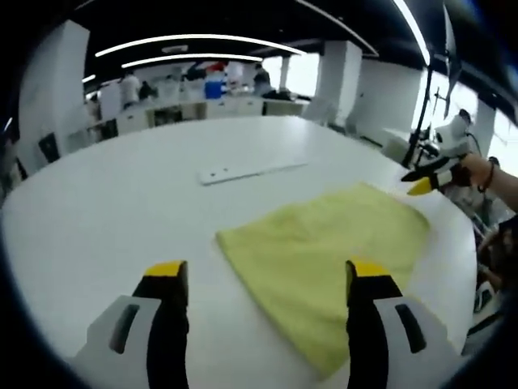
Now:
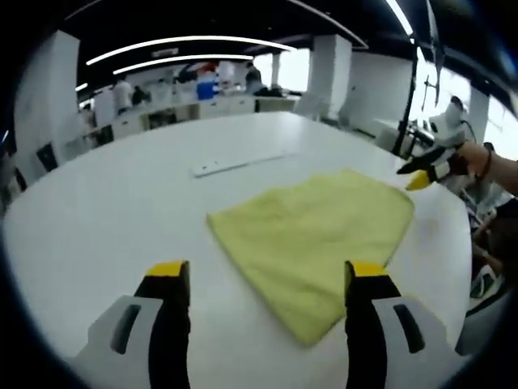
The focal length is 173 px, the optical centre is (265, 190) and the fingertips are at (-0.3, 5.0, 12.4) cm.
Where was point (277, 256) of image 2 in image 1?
[293, 283]
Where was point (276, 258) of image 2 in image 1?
[293, 286]
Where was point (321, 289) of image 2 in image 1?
[338, 319]
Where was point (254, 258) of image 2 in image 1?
[268, 284]
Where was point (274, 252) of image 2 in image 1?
[291, 278]
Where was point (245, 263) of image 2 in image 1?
[259, 289]
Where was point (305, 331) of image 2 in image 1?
[320, 362]
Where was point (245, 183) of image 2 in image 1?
[258, 196]
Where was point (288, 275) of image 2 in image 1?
[305, 304]
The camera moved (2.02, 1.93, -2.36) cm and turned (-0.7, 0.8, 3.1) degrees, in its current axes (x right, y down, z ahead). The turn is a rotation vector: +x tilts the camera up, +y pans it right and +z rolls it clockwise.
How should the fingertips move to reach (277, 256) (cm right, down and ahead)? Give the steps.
In image 1: (293, 283)
Lens distortion: too large to triangulate
Estimated depth ≈ 19.0 cm
Right of the camera ≈ 1.3 cm
Down from the camera ≈ 7.6 cm
From the fingertips = (right, down, depth) - fingertips = (1.3, 7.6, 19.0) - (-0.3, 5.0, 12.4) = (1.6, 2.6, 6.6) cm
Between the fingers? no
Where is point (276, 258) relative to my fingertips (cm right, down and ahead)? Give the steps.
In image 1: (293, 286)
Lens distortion: too large to triangulate
Estimated depth ≈ 18.6 cm
Right of the camera ≈ 1.2 cm
Down from the camera ≈ 7.8 cm
From the fingertips = (right, down, depth) - fingertips = (1.2, 7.8, 18.6) - (-0.3, 5.0, 12.4) = (1.5, 2.8, 6.2) cm
Between the fingers? no
